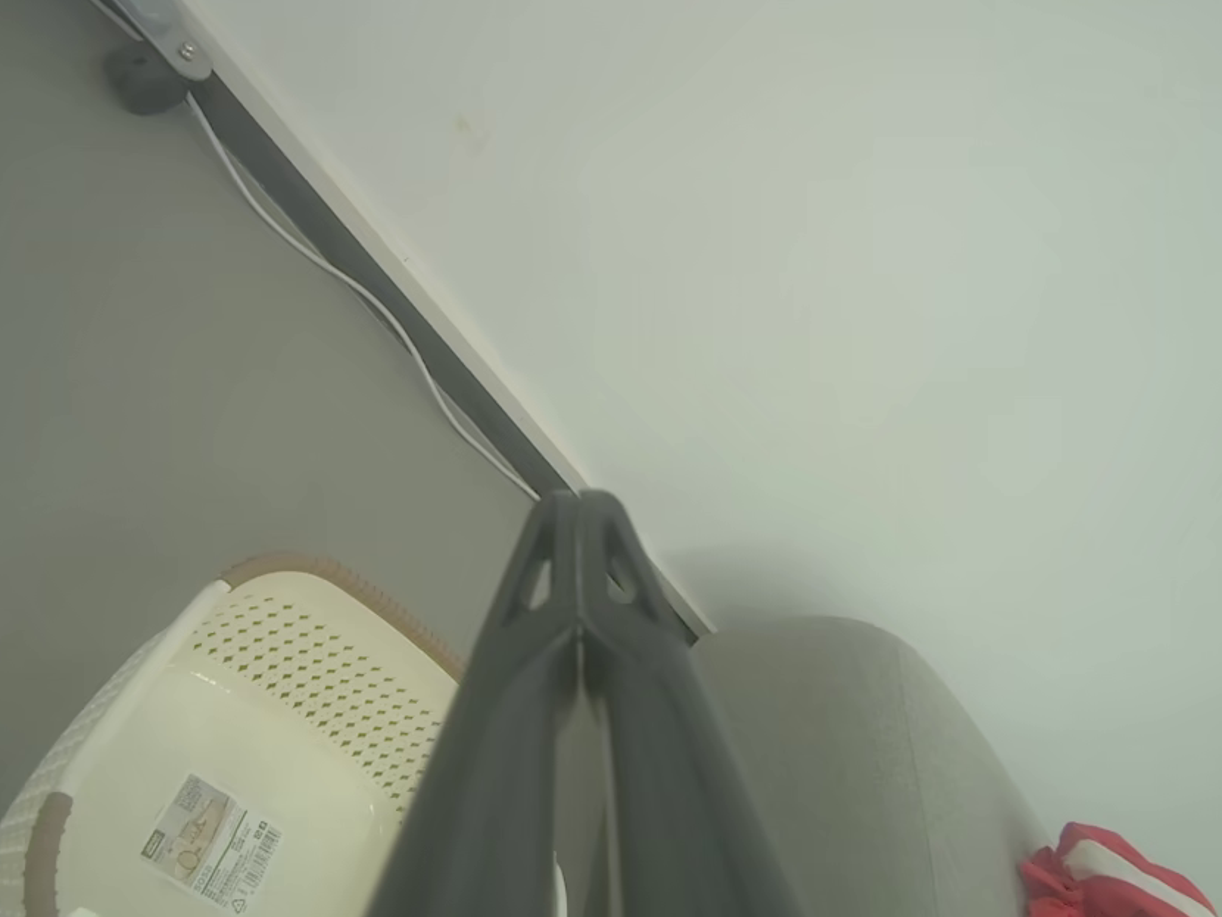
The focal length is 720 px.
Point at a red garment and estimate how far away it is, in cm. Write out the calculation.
Location: (1116, 907)
Edges: (1028, 889), (1197, 889)
Apparent size = 1197 − 1028 = 169 px
Actual size ≈ 12.9 cm
Distance = focal length × actual size / apparent size = 720 × 12.9 / 169 = 55.0 cm
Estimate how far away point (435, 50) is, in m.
0.625
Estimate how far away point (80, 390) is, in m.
0.510
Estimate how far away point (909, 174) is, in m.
0.599
